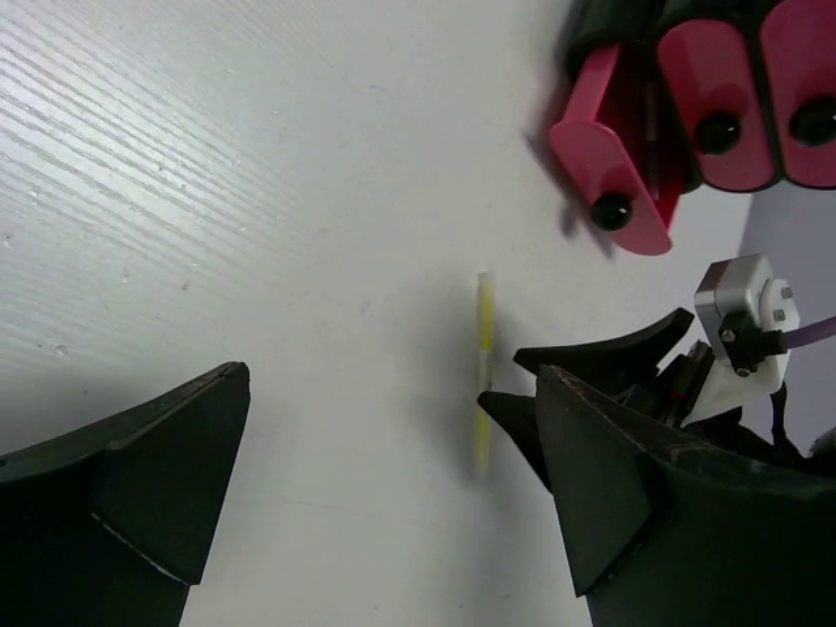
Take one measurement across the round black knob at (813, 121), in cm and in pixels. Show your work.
True size ≈ 2.9 cm
Edges: (813, 99), (813, 146)
Apparent size = 146 - 99 = 47 px
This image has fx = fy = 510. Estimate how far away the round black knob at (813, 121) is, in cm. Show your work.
Depth = focal length * true size / apparent size = 510 * 2.9 / 47 = 31.5 cm
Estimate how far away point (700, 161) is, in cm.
42.2
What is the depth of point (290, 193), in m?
0.242
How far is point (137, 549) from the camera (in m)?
0.091
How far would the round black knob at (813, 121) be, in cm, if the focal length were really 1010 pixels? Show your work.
Depth = focal length * true size / apparent size = 1010 * 2.9 / 47 = 62.3 cm
